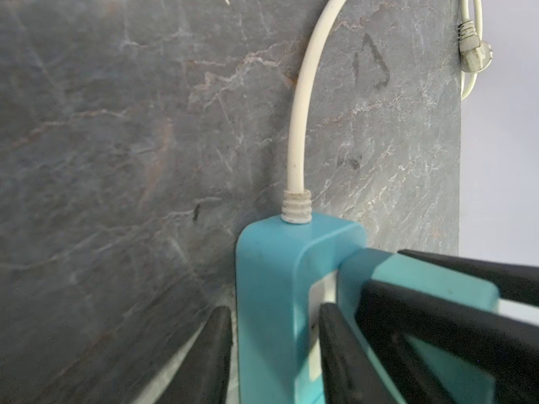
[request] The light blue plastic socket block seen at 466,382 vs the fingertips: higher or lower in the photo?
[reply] lower
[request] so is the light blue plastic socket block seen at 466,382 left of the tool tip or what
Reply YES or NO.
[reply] NO
